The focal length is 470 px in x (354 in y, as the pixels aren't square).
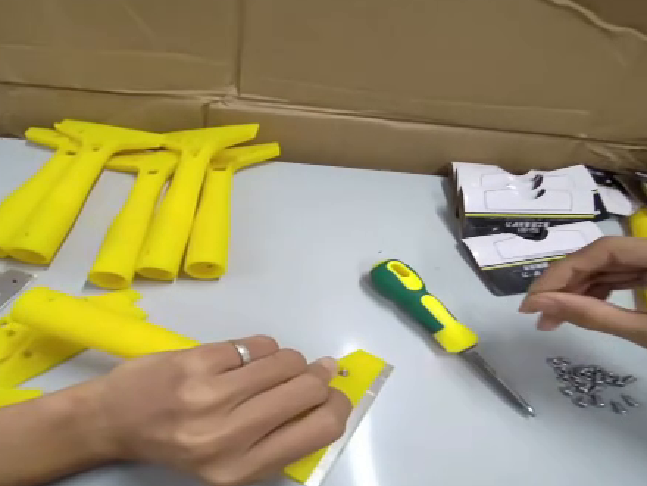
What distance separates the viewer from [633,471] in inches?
10.32

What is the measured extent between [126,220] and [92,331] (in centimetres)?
13.3

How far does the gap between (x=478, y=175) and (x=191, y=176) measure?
240mm

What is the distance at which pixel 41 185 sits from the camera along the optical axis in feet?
1.118

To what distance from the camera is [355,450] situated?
0.804 ft

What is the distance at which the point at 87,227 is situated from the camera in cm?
35.3

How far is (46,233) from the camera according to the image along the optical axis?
31.5cm

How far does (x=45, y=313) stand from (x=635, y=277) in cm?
30.9

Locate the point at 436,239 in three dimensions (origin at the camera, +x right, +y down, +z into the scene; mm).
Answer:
(86, -1, 389)

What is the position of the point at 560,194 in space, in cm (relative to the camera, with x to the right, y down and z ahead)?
(18.8, -4.9, 41.5)

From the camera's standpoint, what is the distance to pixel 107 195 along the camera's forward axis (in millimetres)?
379

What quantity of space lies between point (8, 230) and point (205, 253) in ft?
0.445

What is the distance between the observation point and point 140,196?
352 mm

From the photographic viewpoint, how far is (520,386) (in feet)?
0.967

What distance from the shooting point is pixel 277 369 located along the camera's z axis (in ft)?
0.633

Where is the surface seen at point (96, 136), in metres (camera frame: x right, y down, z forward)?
(-0.193, -0.116, 0.395)

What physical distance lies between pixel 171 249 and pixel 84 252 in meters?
0.078
